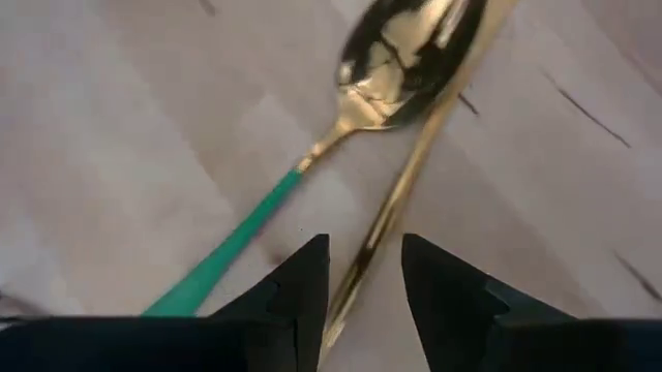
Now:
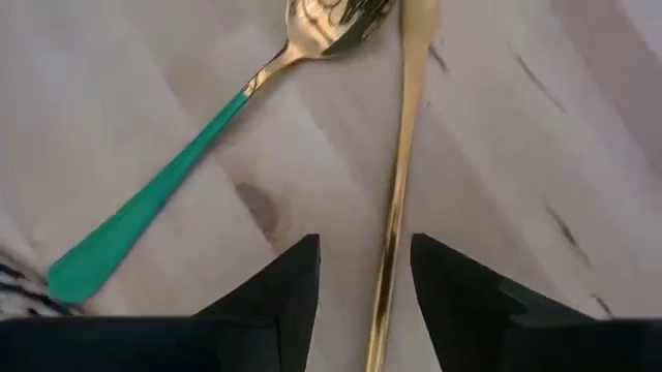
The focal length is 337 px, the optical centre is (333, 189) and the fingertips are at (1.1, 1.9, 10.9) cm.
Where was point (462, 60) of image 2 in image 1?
[496, 101]
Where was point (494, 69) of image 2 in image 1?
[534, 106]
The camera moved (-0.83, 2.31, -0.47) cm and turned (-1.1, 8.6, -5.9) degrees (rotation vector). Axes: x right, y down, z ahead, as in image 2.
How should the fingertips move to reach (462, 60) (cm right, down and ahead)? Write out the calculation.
In image 1: (496, 101)
Lens distortion: small
With the camera's turn undone = (496, 101) rotated by (1.1, -8.6, 5.9) degrees = (446, 113)
Disparity in y = 113 - 60 = 53 px
Pixels from centre = 113 - 189 = -76 px
Depth = (focal length * move down - pixels from centre * move ahead) / disparity = (337 * 2.31 - (-76) * (-0.47)) / 53 = (778.47 - 35.72) / 53 = 742.75 / 53 = 14.0 cm
Right of the camera = (x - centre x) * depth / focal length = (462 - 333) * 14.0 / 337 = 5.4 cm
Down from the camera = (y - centre y) * depth / focal length = (60 - 189) * 14.0 / 337 = -5.4 cm
Offset = (right, down, depth) - fingertips = (5.4, -5.4, 14.0) - (1.1, 1.9, 10.9) = (4.3, -7.3, 3.1) cm
Would closing now pinch that exact spot? no
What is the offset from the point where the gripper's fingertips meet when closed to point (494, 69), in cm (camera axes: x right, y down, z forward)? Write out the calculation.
In image 1: (534, 106)
Lens distortion: small
With the camera's turn undone = (534, 106) rotated by (1.1, -8.6, 5.9) degrees = (478, 123)
Disparity in y = 123 - 69 = 54 px
Pixels from centre = 123 - 189 = -66 px
Depth = (focal length * move down - pixels from centre * move ahead) / disparity = (337 * 2.31 - (-66) * (-0.47)) / 54 = (778.47 - 31.02) / 54 = 747.45 / 54 = 13.8 cm
Right of the camera = (x - centre x) * depth / focal length = (494 - 333) * 13.8 / 337 = 6.6 cm
Down from the camera = (y - centre y) * depth / focal length = (69 - 189) * 13.8 / 337 = -4.9 cm
Offset = (right, down, depth) - fingertips = (6.6, -4.9, 13.8) - (1.1, 1.9, 10.9) = (5.5, -6.8, 2.9) cm
Would closing now pinch that exact spot? no
